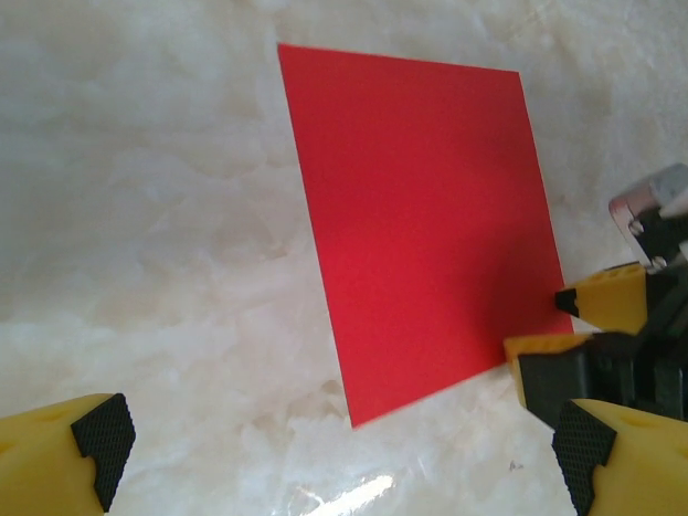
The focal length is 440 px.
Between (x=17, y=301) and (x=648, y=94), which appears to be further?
(x=648, y=94)

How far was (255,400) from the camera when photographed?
19.2cm

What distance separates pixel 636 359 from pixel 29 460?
224mm

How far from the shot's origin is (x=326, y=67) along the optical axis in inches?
9.24

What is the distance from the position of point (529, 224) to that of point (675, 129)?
283mm

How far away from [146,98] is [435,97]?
17.3 cm

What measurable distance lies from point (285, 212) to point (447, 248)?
107mm

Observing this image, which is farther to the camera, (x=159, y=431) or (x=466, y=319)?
(x=466, y=319)

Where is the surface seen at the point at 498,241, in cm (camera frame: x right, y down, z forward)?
(10.2, -1.1, 28.9)

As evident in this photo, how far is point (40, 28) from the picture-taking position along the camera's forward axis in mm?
167

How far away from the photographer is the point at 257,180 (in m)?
0.206

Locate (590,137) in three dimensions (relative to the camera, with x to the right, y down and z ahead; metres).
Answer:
(0.207, -0.101, 0.365)

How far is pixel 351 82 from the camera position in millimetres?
242

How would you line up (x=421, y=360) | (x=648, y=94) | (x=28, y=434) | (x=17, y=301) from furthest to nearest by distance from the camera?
(x=648, y=94)
(x=421, y=360)
(x=17, y=301)
(x=28, y=434)

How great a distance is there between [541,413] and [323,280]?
0.472 feet

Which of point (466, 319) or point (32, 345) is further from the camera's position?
point (466, 319)

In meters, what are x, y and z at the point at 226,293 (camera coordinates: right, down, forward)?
(-0.052, 0.016, 0.192)

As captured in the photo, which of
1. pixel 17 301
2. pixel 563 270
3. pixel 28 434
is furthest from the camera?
pixel 563 270

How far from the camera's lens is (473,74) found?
11.70 inches

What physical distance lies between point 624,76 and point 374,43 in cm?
29.5

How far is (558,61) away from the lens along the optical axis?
354mm

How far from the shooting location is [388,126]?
25.2 centimetres

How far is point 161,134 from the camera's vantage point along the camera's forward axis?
186mm
